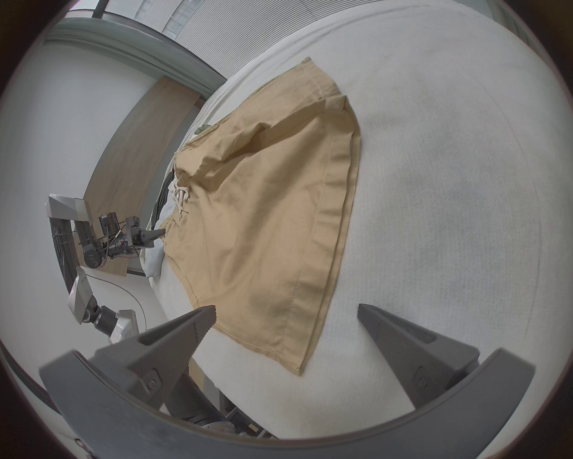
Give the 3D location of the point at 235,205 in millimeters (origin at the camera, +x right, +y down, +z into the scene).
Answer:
(-68, -34, 203)

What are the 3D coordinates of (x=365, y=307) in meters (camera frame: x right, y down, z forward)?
(0.044, 0.043, 0.075)

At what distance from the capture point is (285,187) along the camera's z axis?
0.479 ft

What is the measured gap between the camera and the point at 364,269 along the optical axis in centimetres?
8.9

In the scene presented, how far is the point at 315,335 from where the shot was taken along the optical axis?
3.73 inches

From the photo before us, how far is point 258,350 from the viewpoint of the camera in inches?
4.68

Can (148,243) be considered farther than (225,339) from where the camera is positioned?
Yes

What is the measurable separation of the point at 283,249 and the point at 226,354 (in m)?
0.143

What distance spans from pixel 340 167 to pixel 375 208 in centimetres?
4.5

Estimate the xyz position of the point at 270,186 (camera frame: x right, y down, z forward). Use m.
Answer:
(-0.015, -0.044, 0.151)

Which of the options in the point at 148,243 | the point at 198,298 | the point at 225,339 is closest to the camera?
the point at 225,339

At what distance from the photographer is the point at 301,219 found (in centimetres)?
12.9

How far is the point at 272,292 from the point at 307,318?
3.8 centimetres

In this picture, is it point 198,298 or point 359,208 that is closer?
point 359,208

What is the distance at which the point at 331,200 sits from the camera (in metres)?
0.115

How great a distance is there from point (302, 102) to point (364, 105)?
0.083m

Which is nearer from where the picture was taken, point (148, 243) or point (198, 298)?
point (198, 298)

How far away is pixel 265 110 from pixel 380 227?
0.262 meters

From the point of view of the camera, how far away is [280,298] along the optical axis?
4.61 inches

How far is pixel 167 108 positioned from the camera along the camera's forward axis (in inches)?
30.95

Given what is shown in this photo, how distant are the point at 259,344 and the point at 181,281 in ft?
0.757

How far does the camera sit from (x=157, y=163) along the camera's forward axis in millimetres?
794

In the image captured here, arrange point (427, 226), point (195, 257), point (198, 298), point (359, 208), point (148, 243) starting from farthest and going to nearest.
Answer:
point (148, 243)
point (195, 257)
point (198, 298)
point (359, 208)
point (427, 226)
